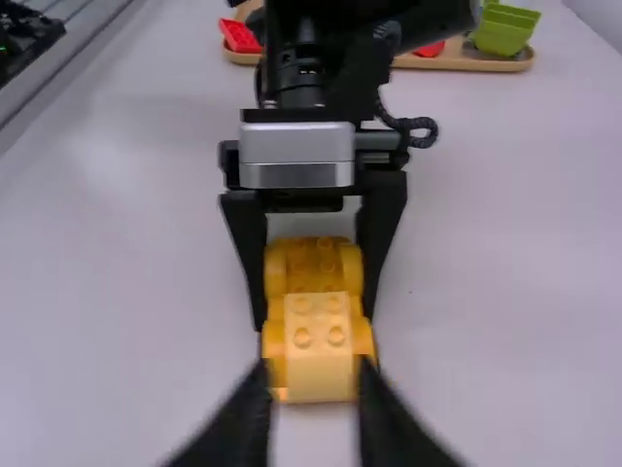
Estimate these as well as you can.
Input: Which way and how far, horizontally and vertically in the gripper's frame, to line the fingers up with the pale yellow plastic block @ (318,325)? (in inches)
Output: right by 0.1 inches, down by 1.8 inches
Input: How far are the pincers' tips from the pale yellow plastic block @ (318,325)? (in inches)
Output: roughly 3.6 inches
